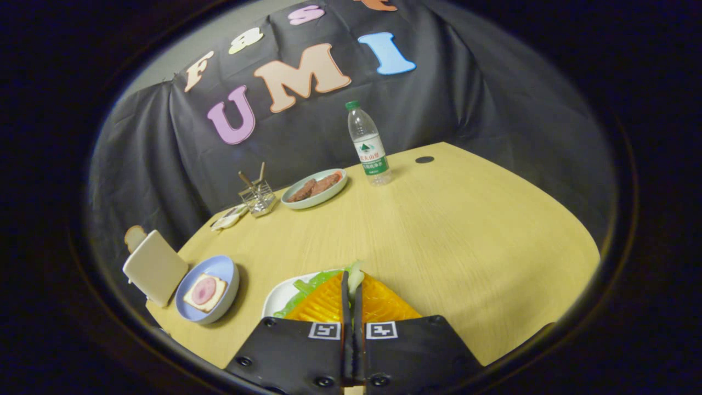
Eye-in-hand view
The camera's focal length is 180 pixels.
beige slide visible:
Nope.
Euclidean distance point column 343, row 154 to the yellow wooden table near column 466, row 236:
0.661 m.
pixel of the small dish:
column 229, row 217
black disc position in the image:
column 424, row 160
